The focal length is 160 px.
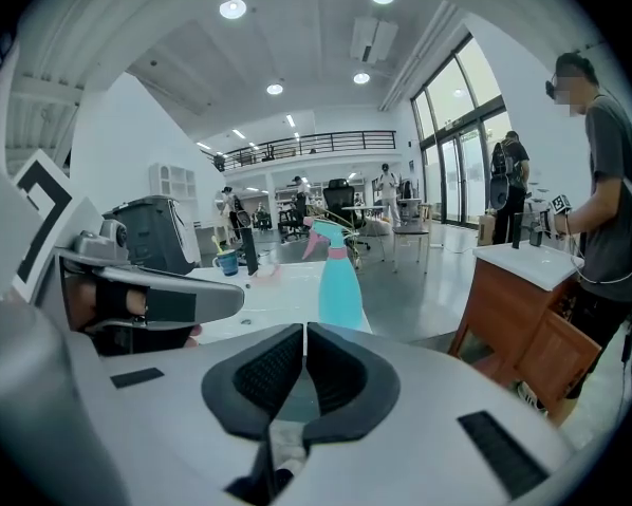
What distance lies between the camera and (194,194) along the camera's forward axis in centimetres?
275.4

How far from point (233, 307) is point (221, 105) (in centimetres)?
761.5

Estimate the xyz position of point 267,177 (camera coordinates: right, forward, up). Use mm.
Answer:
(-1864, 5683, 2930)

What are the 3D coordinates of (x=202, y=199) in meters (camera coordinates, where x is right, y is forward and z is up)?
(-2.595, 3.042, 1.219)

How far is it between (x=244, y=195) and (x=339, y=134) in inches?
180.71

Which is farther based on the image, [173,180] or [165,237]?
[173,180]

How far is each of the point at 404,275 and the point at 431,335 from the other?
0.816 metres

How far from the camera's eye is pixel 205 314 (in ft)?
0.307

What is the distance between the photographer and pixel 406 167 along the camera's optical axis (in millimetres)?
4897

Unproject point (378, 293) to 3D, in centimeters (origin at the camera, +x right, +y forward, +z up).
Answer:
(50.6, 123.2, -32.5)

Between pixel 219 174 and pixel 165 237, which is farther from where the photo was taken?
pixel 219 174

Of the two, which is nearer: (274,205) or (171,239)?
(171,239)

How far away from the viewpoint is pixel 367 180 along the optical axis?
6.132 metres

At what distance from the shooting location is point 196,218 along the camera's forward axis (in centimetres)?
279.8

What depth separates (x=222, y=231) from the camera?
3617mm

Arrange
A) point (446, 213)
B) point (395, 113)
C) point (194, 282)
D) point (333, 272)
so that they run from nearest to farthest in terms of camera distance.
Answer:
point (194, 282) → point (333, 272) → point (446, 213) → point (395, 113)

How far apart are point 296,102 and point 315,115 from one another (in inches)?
35.34

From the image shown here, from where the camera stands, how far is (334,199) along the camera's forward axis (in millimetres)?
2438

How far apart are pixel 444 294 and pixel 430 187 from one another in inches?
186.32

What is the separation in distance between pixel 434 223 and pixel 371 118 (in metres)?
4.594

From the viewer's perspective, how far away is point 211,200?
3.463m

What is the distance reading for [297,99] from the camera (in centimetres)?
430.4

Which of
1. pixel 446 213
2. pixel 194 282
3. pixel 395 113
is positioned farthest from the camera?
pixel 395 113
